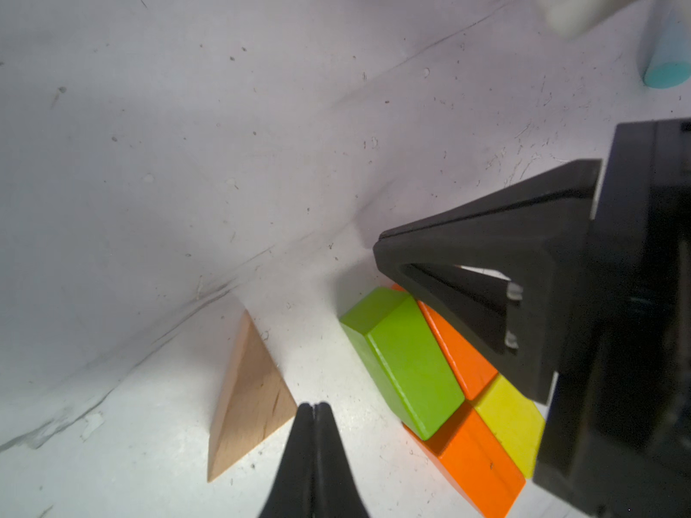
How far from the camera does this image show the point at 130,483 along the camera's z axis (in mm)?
117

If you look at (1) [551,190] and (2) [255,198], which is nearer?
(1) [551,190]

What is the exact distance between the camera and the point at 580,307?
80mm

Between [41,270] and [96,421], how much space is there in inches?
2.43

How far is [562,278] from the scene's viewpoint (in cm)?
7.8

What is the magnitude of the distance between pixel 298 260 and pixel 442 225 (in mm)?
69

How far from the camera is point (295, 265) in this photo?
0.144m

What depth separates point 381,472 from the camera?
0.169 meters

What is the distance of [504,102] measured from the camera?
20.1cm

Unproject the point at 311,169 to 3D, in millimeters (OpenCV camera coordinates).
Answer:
(-18, -43, 147)

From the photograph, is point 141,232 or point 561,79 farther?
point 561,79

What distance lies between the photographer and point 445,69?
7.11 inches

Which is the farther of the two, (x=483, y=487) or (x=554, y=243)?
(x=483, y=487)

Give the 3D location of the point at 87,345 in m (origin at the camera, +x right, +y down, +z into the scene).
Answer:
(-0.105, 0.033, 0.109)

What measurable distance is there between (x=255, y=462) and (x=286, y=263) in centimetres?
9.2

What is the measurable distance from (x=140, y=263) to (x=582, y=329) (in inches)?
6.03

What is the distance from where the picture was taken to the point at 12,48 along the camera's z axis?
0.314 ft
